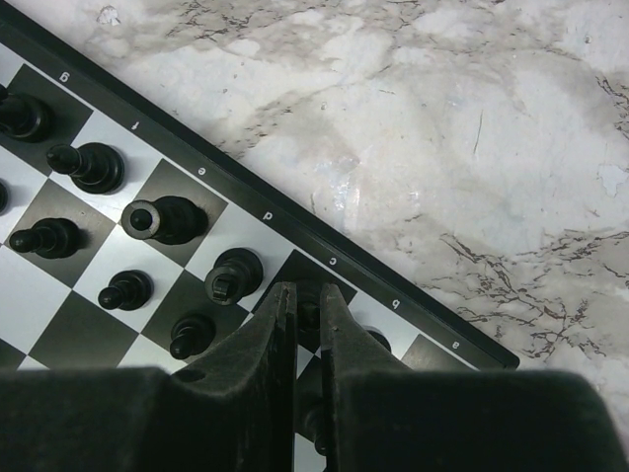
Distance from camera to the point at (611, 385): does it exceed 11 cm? Yep
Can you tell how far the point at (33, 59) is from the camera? About 16.6 cm
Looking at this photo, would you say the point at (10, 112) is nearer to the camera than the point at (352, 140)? Yep
